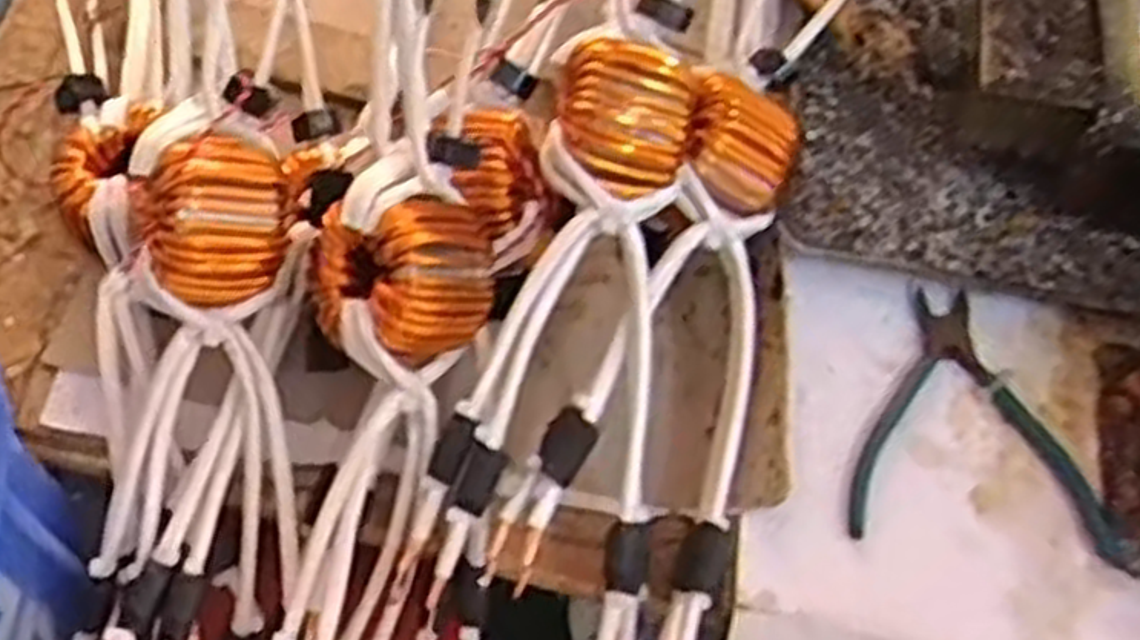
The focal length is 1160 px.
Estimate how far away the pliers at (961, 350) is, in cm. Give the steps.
Edges: (846, 530), (1121, 532)
Physical span across the view: about 13.7 cm
Span in the image = sqrt((1121 - 846)^2 + (532 - 530)^2) = 275 px
Depth = focal length * physical span / span in the image = 1160 * 13.7 / 275 = 57.8 cm
